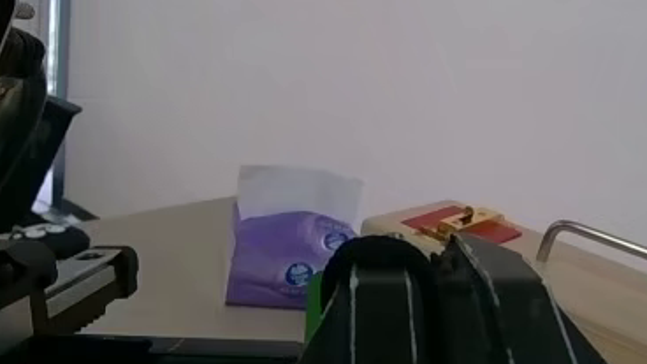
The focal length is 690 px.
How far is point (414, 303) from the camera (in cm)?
7.5
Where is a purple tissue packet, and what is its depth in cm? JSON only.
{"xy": [280, 248], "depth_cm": 54.9}
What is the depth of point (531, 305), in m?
0.07
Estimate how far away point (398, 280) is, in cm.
7.9
